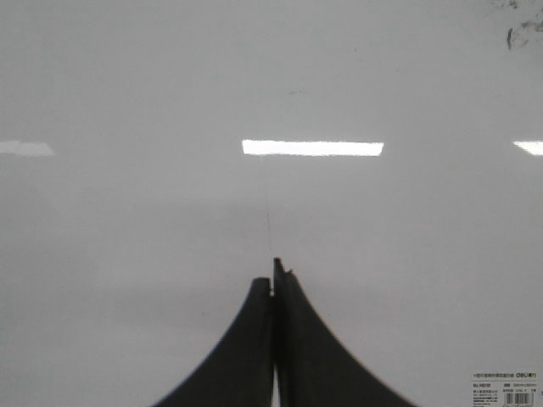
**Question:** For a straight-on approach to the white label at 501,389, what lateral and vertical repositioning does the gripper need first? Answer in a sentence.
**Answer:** The move is 17.0 centimeters right and 17.8 centimeters down.

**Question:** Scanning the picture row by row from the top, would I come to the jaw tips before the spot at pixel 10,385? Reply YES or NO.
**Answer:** YES.

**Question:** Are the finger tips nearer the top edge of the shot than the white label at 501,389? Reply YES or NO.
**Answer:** YES.

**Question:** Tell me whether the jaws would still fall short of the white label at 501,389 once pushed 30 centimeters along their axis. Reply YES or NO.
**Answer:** NO.

